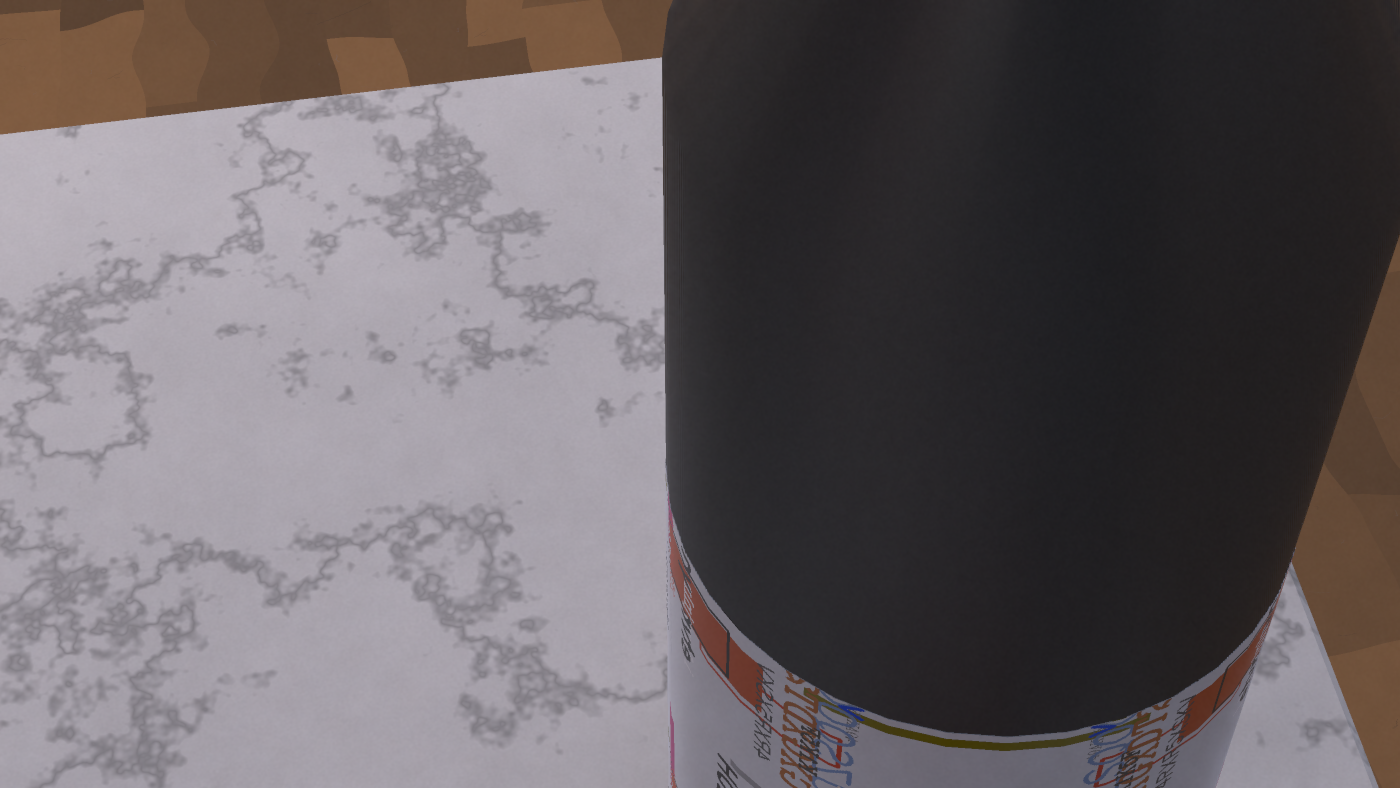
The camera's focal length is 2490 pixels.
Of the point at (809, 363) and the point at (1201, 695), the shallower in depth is the point at (809, 363).
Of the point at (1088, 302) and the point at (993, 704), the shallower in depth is the point at (1088, 302).
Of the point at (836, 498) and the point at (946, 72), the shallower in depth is the point at (946, 72).
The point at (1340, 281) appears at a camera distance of two hundred sixty-seven millimetres.
